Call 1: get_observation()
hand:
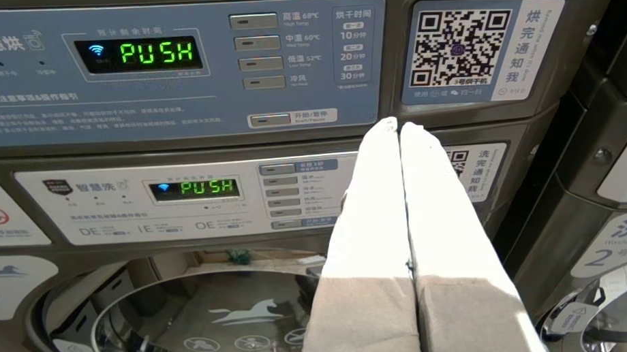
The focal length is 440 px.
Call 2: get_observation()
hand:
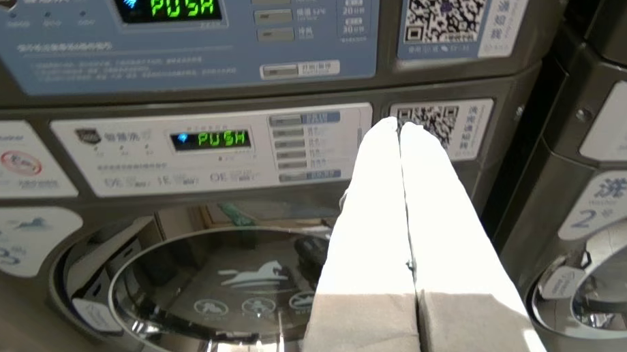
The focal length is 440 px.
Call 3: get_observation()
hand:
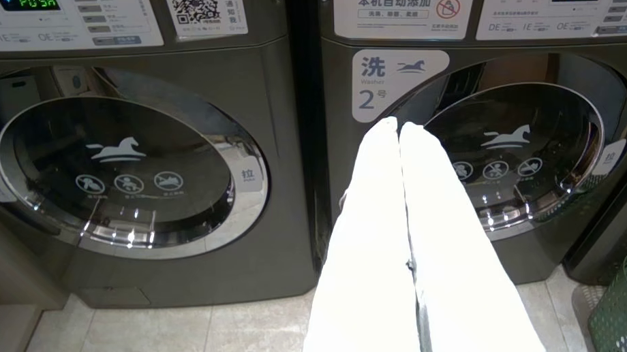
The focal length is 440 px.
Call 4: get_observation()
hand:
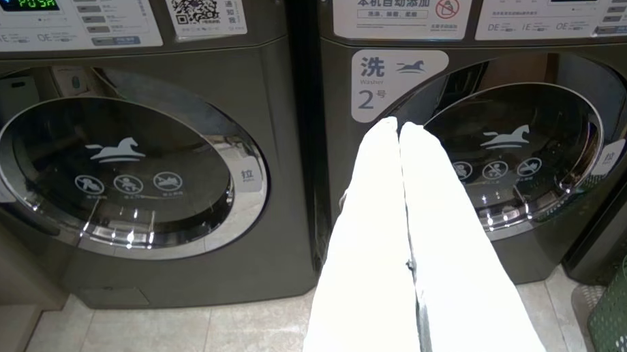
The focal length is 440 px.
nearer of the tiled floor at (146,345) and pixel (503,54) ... pixel (503,54)
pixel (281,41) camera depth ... 69.8 cm
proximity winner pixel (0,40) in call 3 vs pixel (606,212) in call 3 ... pixel (0,40) in call 3
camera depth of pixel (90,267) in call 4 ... 117.5 cm
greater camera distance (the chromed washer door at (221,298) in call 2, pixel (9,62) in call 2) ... the chromed washer door at (221,298) in call 2
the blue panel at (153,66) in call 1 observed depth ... 29.3 cm
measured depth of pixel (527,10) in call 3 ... 60.5 cm
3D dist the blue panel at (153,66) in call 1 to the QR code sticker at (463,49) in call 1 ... 20.2 cm
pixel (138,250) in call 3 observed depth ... 107.0 cm
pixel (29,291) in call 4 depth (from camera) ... 132.8 cm
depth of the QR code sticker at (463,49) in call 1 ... 29.7 cm
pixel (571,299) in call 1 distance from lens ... 62.4 cm
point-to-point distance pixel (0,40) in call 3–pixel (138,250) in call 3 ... 54.4 cm
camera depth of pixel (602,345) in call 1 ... 77.1 cm
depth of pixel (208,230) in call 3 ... 103.7 cm
